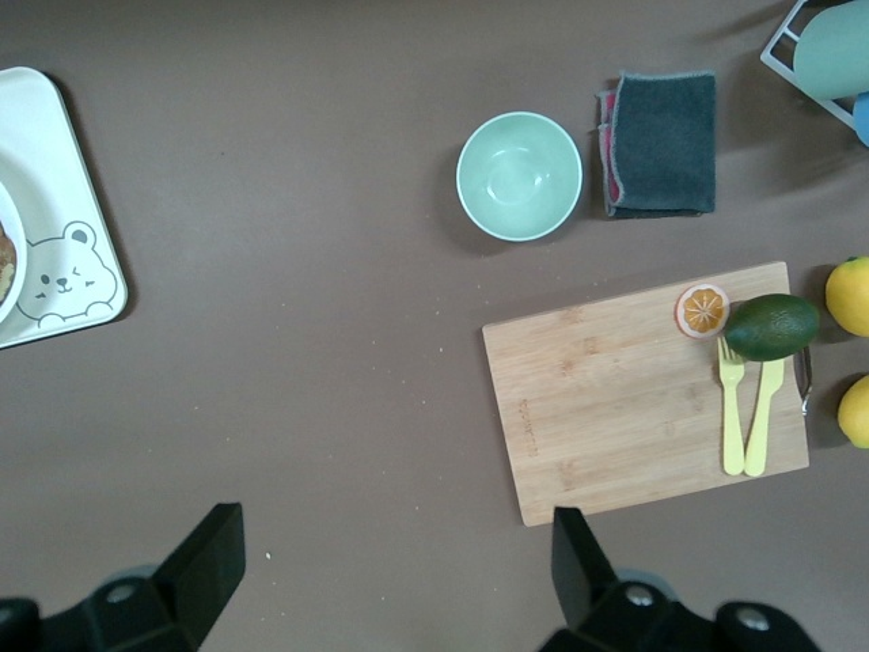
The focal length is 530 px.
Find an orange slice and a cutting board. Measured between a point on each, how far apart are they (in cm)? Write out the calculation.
Orange slice: pixel (704, 304), depth ≈ 55.2 cm
Cutting board: pixel (607, 394), depth ≈ 57.2 cm
Difference across the image ≈ 13.6 cm
Depth difference = 57.2 - 55.2 = 2.0 cm
Total distance = √(difference across the image² + depth difference²) = √(13.6² + 2.0²) = 13.7 cm
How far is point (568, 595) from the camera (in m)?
0.129
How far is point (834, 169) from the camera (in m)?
0.545
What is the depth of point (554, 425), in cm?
57.8
